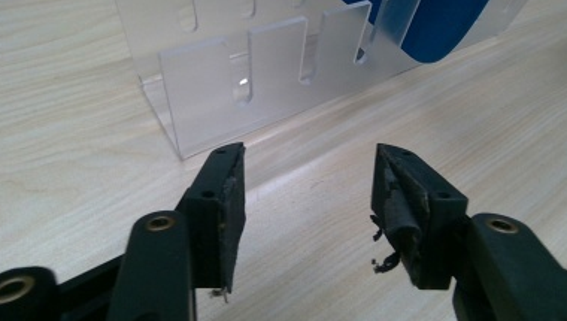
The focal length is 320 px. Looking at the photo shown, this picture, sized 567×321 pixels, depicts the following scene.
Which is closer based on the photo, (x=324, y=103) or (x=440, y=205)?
(x=440, y=205)

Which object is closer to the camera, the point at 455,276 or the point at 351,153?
the point at 455,276

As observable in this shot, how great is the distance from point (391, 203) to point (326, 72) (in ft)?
0.35

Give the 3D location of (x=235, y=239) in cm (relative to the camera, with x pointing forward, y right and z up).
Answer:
(8.9, -1.3, -2.2)

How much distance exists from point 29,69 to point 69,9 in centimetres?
6.9

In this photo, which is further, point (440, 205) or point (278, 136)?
point (278, 136)

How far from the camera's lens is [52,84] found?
0.621ft

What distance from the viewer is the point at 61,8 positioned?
23.3cm

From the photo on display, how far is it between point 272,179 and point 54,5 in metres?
0.22

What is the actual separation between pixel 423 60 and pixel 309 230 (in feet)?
0.40

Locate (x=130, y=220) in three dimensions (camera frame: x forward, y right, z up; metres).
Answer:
(0.149, -0.071, -0.028)

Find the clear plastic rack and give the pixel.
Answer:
(264, 70)

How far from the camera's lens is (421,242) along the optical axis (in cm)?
7.7

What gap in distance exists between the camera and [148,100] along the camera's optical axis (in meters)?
0.19

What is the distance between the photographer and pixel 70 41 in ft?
0.70

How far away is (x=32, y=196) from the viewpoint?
0.15 m

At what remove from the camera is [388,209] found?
3.57 inches

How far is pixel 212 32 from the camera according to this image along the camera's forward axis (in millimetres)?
195

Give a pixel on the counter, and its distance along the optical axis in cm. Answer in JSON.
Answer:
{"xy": [54, 124], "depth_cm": 17.3}
